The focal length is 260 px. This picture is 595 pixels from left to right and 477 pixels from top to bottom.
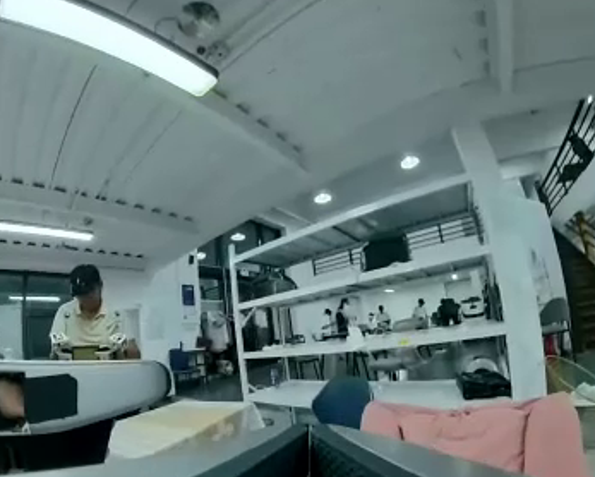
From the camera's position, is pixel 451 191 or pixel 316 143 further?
pixel 316 143

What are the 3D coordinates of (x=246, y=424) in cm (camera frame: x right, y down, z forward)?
(-30.0, 98.6, 115.3)

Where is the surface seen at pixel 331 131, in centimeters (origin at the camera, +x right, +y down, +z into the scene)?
(30.2, -99.2, 238.3)

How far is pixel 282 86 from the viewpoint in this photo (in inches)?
73.84

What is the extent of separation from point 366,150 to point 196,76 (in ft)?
4.903

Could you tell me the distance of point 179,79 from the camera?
1.322m

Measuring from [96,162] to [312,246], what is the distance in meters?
2.141

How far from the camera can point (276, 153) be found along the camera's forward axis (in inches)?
90.43

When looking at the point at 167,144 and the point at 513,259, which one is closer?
the point at 513,259

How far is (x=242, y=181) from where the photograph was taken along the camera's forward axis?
9.630 ft

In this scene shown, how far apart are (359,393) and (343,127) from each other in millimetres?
2177

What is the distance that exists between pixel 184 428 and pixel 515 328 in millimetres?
1866

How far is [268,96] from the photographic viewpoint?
194.6cm

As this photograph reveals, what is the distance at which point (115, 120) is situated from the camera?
181.0 centimetres

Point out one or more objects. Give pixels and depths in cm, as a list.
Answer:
- pink chair (492, 433): 44.5 cm

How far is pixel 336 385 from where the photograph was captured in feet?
4.533

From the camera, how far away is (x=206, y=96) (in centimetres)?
173.5

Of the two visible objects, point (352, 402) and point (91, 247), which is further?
point (91, 247)
